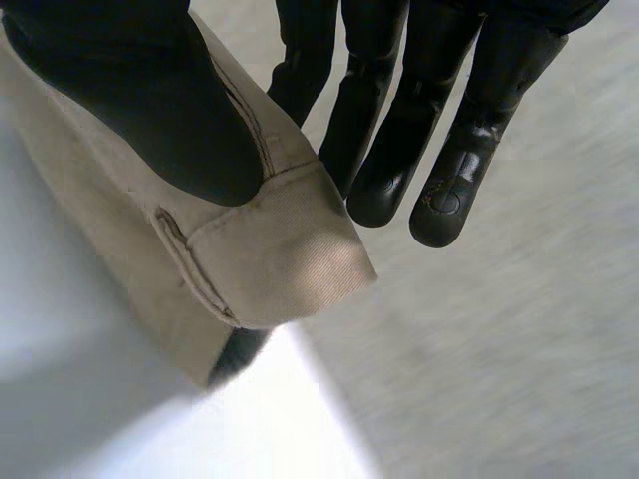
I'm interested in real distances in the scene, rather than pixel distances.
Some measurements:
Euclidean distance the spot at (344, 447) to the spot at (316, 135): 511 millimeters.
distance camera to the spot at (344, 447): 624 millimeters.
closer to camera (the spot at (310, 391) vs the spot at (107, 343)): The spot at (107, 343).
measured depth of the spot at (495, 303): 579 millimeters.
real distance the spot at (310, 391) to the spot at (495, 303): 315 millimeters.
